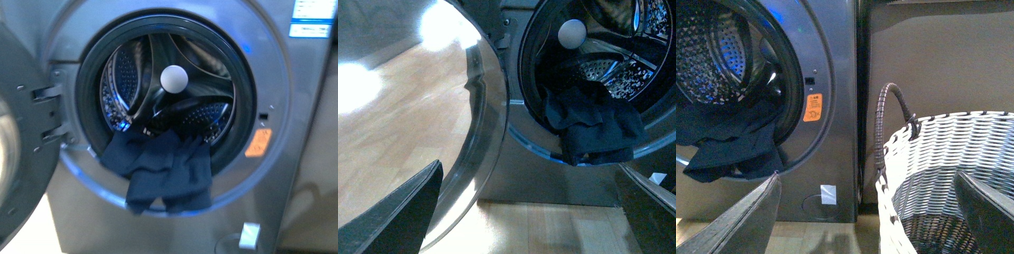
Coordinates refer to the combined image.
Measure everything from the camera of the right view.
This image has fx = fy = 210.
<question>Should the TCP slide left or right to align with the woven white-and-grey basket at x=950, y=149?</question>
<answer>right</answer>
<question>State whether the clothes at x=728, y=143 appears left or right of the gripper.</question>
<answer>left</answer>
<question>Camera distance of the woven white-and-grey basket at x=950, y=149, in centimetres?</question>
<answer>35.6</answer>
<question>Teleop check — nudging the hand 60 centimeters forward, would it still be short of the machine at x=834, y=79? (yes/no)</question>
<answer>No</answer>
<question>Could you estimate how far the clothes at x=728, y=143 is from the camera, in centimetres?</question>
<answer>45.2</answer>
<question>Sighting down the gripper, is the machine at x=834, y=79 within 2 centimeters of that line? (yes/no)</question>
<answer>No</answer>
